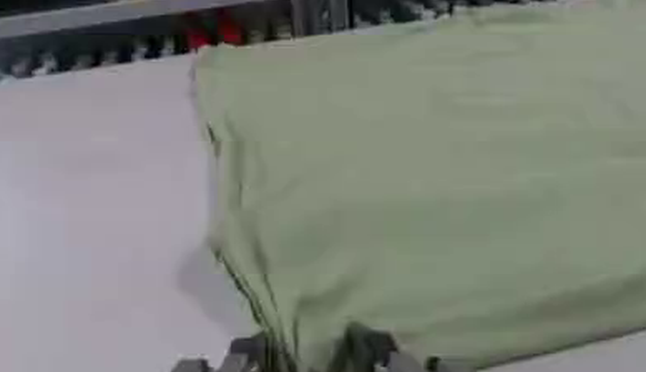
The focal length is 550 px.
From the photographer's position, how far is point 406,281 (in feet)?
0.887

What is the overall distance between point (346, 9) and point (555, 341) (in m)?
1.093

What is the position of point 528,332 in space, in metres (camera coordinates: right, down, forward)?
(0.089, 0.064, 0.243)

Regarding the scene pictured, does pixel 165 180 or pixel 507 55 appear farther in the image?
pixel 507 55

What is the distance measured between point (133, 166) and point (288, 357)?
9.14 inches

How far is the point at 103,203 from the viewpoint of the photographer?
34.6 centimetres

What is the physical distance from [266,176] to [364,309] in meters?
0.136

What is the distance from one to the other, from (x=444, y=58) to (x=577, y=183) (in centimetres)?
22.3

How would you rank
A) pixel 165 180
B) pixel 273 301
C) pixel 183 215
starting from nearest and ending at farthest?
pixel 273 301 < pixel 183 215 < pixel 165 180

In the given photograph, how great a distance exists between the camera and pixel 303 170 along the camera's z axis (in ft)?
1.196

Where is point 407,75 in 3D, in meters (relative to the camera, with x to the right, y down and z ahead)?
(0.073, -0.097, 0.495)

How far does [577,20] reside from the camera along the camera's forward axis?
0.599 meters

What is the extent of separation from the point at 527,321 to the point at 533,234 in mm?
66

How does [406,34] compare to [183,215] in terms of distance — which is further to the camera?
[406,34]

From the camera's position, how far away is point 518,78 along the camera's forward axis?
0.480 metres

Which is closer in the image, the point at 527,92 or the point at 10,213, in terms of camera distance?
the point at 10,213

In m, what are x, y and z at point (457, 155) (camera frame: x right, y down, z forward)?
(0.088, -0.020, 0.374)

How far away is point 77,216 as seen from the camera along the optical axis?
33.4cm

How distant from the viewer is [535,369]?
229 mm

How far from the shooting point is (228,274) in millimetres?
282

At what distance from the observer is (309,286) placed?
0.264 meters

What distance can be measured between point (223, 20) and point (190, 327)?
1295 mm

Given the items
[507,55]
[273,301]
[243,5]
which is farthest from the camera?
[243,5]
